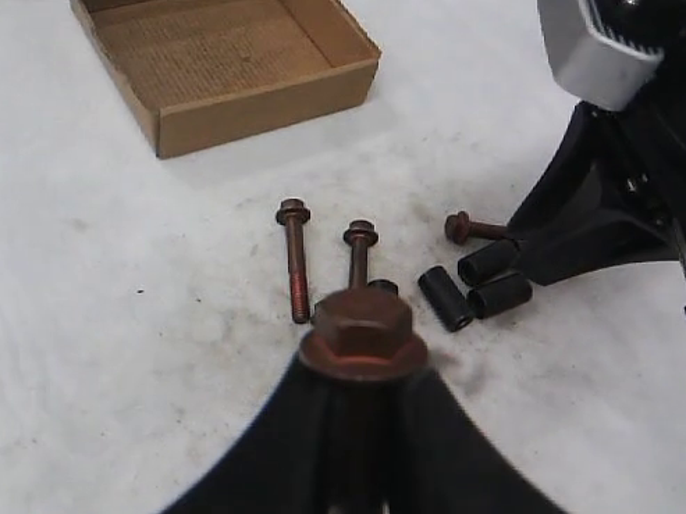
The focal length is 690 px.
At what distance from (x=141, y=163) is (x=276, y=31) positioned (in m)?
0.162

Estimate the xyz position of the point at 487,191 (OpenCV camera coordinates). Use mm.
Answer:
(95, -44, 450)

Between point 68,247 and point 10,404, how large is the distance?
86 mm

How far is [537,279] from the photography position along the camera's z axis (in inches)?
12.55

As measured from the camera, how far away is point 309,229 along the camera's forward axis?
15.80 inches

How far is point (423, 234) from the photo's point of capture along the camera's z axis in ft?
1.371

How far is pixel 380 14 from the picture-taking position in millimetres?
540

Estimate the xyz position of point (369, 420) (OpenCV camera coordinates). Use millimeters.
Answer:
(4, 24, 103)

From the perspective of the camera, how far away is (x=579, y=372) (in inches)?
15.11

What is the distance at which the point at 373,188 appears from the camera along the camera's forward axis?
1.414 feet

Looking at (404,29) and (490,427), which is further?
(404,29)

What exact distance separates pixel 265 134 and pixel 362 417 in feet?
1.163

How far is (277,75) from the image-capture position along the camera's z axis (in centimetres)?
47.1

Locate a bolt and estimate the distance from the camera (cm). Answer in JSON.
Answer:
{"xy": [362, 329], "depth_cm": 10.4}

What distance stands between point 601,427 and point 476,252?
113 millimetres

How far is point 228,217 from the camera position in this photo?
0.395 meters

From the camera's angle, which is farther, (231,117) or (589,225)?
(231,117)

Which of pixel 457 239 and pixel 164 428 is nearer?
pixel 164 428
